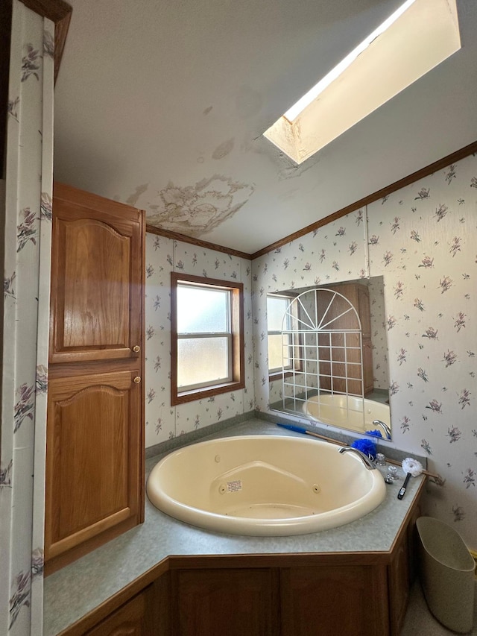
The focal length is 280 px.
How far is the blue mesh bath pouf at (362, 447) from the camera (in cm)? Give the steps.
Endpoints: (352, 442), (375, 458)
Actual size ≈ 18.7 cm
Apparent size = √((375 - 352)² + (458 - 442)²) = 28 px
Distance from the camera = focal length · actual size / apparent size = 280 · 18.7 / 28 = 187.0 cm
